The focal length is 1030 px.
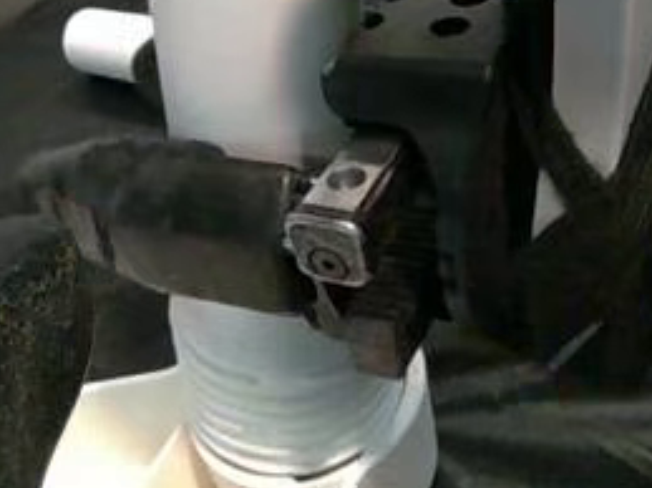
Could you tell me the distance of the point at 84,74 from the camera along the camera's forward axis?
1.134 ft

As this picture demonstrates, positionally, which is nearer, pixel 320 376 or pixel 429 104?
pixel 429 104

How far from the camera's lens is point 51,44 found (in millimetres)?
365

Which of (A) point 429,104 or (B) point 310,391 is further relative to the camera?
(B) point 310,391

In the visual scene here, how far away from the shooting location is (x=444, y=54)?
0.476 feet

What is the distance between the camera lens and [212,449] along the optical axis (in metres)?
0.21

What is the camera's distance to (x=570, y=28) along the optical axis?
144mm

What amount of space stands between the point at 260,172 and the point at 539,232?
0.04m

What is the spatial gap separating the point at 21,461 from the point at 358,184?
74 mm

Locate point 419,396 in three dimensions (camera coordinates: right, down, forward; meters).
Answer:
(0.018, 0.029, 0.207)

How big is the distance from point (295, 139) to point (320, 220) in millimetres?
28

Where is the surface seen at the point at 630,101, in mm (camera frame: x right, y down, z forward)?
(44, -21, 149)

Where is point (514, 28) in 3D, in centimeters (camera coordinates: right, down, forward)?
(2.8, -3.2, 14.9)

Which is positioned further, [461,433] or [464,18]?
[461,433]

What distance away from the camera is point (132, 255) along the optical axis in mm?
166

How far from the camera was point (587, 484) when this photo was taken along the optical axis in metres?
0.22

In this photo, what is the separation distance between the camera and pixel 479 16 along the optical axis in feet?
0.49

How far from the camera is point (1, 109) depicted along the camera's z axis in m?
0.34

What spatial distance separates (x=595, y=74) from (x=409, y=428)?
0.09 meters

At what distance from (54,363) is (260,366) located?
3.81 inches

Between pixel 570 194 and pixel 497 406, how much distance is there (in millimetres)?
86
